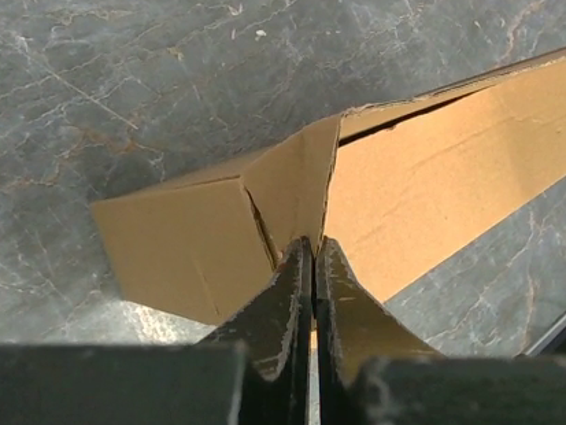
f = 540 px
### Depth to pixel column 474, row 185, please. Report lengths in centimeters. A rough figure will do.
Roughly 22 centimeters.

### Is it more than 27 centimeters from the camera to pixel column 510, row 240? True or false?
True.

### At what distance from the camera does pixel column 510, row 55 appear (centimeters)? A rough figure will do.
I'd estimate 56 centimeters.

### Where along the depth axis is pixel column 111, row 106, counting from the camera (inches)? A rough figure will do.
It's roughly 13 inches from the lens.

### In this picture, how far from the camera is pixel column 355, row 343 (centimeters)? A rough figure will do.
Looks like 8 centimeters.

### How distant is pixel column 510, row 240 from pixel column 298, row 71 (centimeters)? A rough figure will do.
28 centimeters or so.

